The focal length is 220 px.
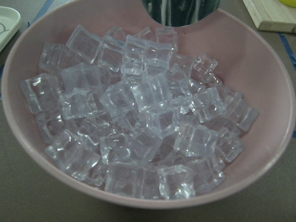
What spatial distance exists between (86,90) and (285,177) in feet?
0.691

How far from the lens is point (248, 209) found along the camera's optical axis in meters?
0.195

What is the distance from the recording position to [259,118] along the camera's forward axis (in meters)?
0.173

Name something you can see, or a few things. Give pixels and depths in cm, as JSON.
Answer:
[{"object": "ice", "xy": [139, 116], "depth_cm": 17.4}]

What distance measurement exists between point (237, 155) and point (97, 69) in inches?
5.28

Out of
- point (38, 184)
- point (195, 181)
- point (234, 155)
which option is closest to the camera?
point (195, 181)

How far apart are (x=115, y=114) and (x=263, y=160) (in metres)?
0.107

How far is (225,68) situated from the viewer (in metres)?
0.216

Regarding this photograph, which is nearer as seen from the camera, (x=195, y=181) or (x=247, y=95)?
(x=195, y=181)

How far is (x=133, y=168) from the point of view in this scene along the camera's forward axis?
0.144 meters

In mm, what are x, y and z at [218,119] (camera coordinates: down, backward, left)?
(6, -178, -58)

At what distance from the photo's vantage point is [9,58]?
0.145m

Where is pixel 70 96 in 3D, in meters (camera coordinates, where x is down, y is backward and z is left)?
(-0.012, -0.160, 0.058)

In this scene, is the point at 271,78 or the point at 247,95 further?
the point at 247,95

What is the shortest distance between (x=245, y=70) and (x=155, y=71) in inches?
3.29

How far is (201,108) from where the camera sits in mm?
179

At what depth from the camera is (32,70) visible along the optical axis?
164 millimetres

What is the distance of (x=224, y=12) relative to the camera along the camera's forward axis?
20.2cm
